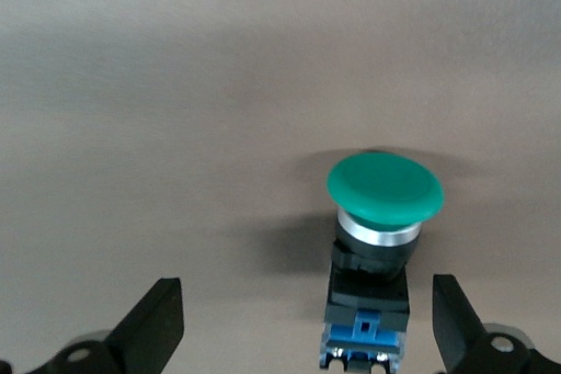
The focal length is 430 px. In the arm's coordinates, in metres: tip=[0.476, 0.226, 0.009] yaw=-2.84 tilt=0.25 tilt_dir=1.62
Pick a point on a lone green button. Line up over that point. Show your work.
Lone green button: at (379, 230)
Going straight down, the gripper lands at: (314, 258)
Error right in the picture ≈ 0.026 m
Error up in the picture ≈ 0.036 m
Picture right, in the arm's axes = (cos(yaw), sin(yaw)) = (cos(-2.84), sin(-2.84)) = (-0.955, -0.297)
Picture up, in the arm's axes = (-sin(yaw), cos(yaw)) = (0.297, -0.955)
Move = error right · picture right + error up · picture up = 0.026 · (-0.955, -0.297) + 0.036 · (0.297, -0.955) = (-0.014, -0.042) m
New position = tip + move = (0.476, 0.226) + (-0.014, -0.042) = (0.462, 0.184) m
Length of the move = √((-0.014)² + (-0.042)²) = 0.044 m
Lined up already (within 0.02 m)? 0.044 ≥ 0.02, so no
